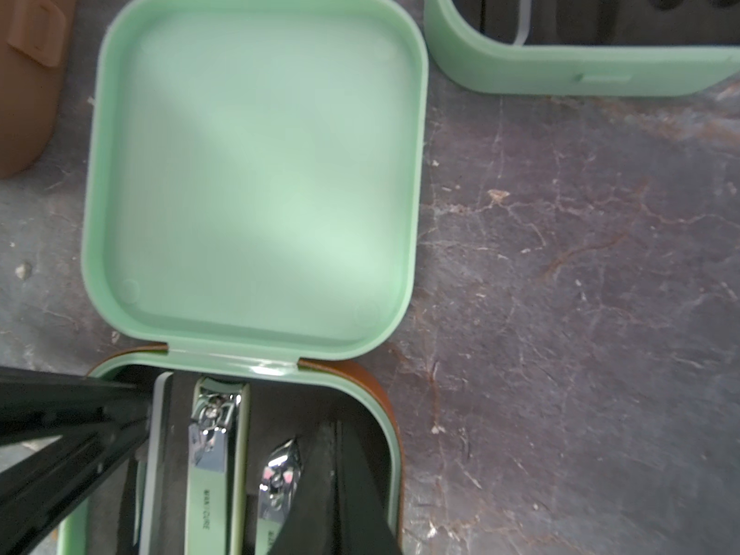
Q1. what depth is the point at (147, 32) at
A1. 0.106 metres

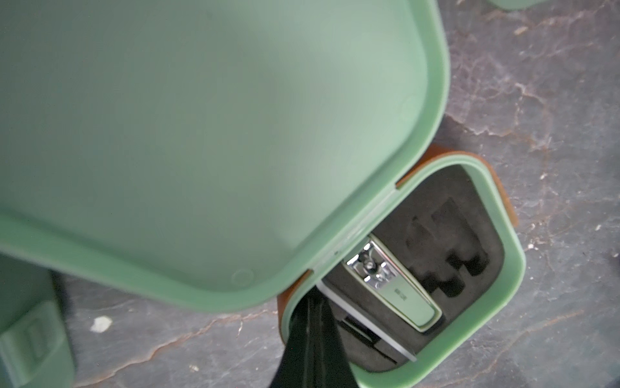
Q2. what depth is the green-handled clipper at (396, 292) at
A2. 0.109 metres

